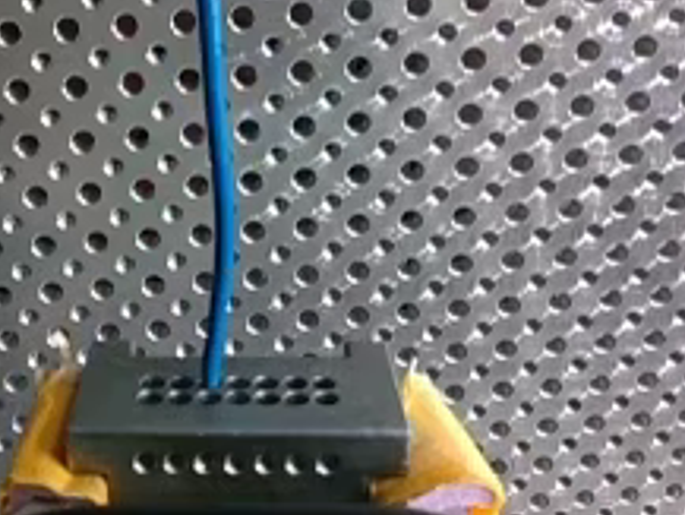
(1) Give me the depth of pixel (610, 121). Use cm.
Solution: 36.2 cm
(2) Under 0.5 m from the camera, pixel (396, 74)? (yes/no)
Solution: Yes
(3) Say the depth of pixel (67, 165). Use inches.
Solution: 13.3 in
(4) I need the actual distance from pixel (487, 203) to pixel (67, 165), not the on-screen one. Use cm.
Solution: 15.8 cm
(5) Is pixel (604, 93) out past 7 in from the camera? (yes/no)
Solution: Yes
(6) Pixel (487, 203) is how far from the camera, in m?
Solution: 0.369 m
